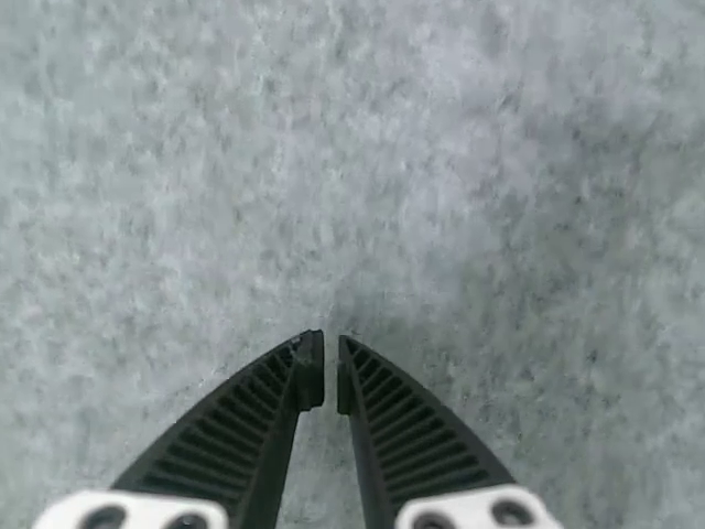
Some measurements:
How far away from the viewer does the point at 237,165 sit?
A: 307 millimetres
B: 143 millimetres
C: 67 millimetres
=> B
From where this photo was taken, how far away is the point at 72,218?
A: 138 millimetres
B: 75 millimetres
C: 41 millimetres
=> A
Compute the depth of the point at 648,135 in camera coordinates.
A: 242 millimetres
B: 153 millimetres
=> B
